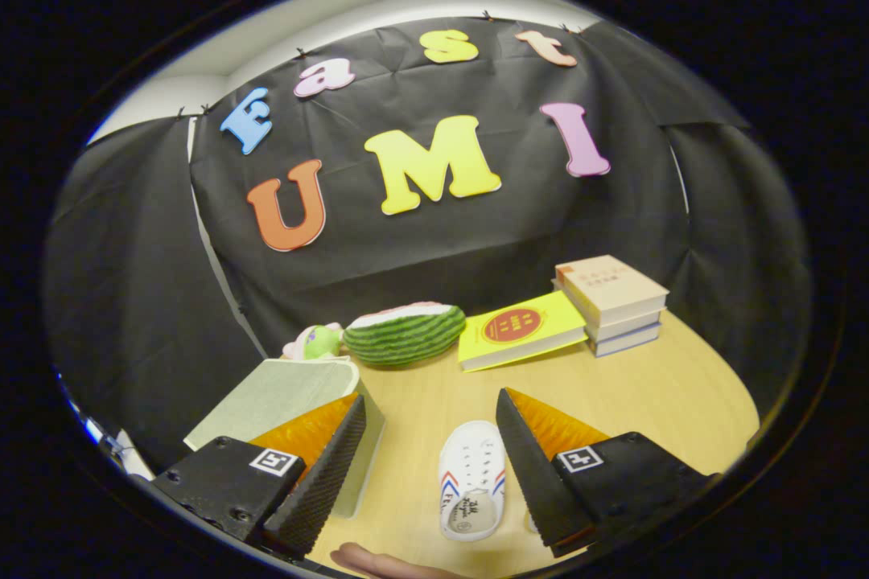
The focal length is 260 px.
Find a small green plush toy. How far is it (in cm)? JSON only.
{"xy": [316, 342], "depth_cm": 64.1}
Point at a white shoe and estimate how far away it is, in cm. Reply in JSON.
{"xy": [472, 480], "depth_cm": 22.6}
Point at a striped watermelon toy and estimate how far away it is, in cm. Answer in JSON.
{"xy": [405, 333], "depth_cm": 57.4}
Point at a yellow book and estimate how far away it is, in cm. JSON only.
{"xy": [521, 329], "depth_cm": 55.3}
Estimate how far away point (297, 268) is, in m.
0.86
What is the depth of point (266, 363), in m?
0.42
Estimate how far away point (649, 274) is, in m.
0.74
